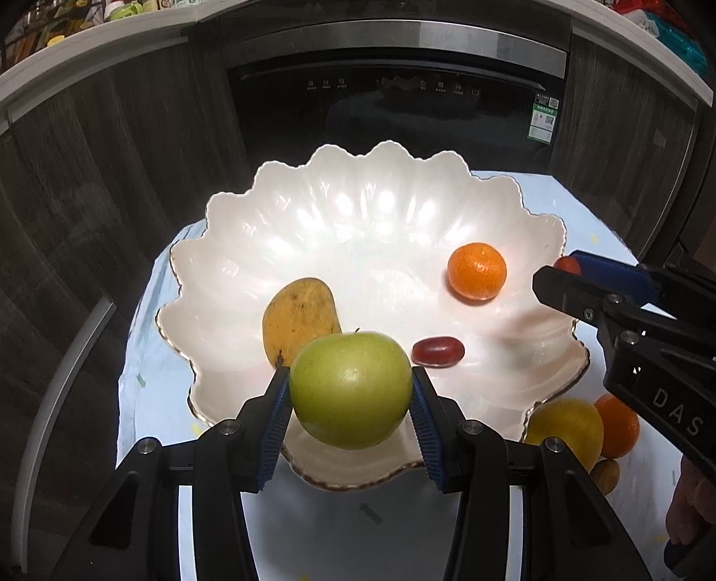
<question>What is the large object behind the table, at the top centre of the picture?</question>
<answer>It is a black built-in kitchen appliance with a metallic strip along its top.</answer>
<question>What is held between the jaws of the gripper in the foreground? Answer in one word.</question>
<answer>Apple</answer>
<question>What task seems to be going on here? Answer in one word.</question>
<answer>Sorting</answer>
<question>From this vantage point, how far off is the point at (229, 431) in cm? Tell me briefly.</question>
<answer>7.0 cm or so.</answer>
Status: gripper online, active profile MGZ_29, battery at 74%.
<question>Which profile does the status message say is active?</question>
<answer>Profile MGZ_29</answer>
